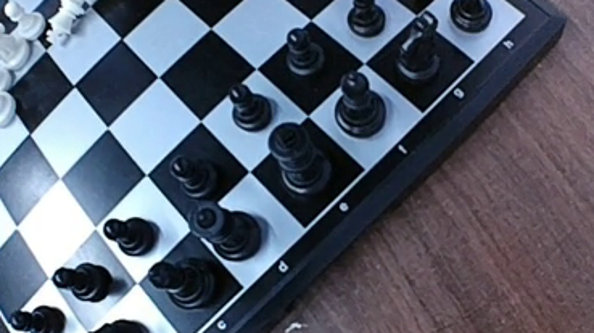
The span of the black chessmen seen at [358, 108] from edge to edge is 2 cm.
